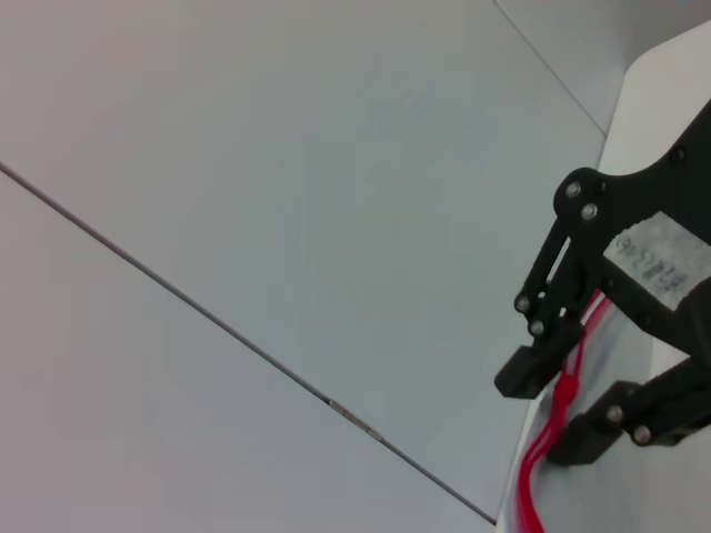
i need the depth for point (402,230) 18.1 in
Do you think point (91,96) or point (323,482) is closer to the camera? point (91,96)
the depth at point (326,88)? 17.1 in
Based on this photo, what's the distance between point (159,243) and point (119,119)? 2.6 in
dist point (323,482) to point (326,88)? 9.6 in
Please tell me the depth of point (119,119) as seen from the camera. 13.9 in
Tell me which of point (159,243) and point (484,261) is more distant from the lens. point (484,261)
